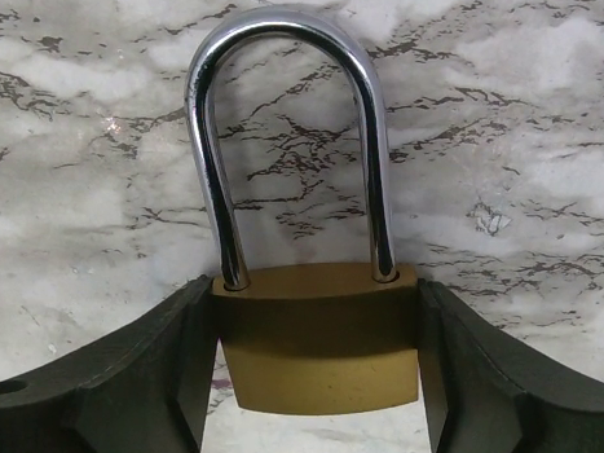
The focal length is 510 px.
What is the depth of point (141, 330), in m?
0.100
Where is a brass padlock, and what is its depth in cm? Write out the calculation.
Pixel: (318, 337)
Edges: (211, 223), (385, 199)
Size in the image = sqrt((385 - 211)^2 + (223 - 199)^2) = 176 px
True size ≈ 4.5 cm
Depth = focal length * true size / size in the image = 510 * 4.5 / 176 = 13.0 cm
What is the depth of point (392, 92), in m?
0.122
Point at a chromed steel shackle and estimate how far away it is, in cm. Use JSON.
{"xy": [273, 20], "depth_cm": 11.1}
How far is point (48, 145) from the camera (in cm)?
12.9
